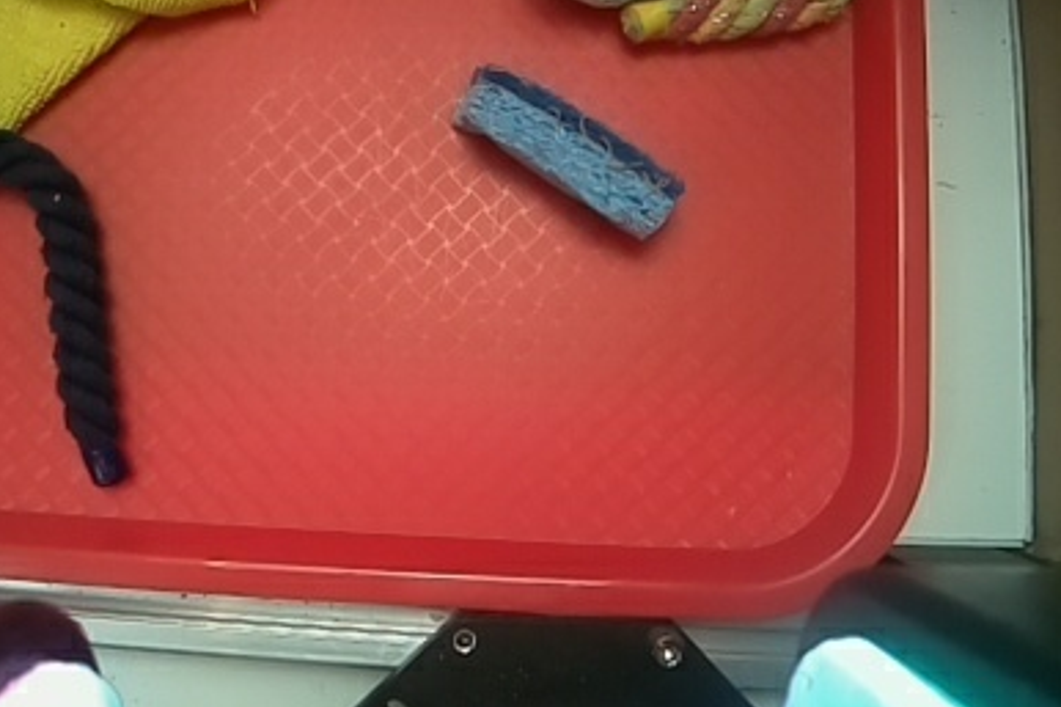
The real-world length of the sponge at <573, 152> comes to approximately 2.8 inches.
The real-world width of the sponge at <573, 152> is close to 0.9 inches.
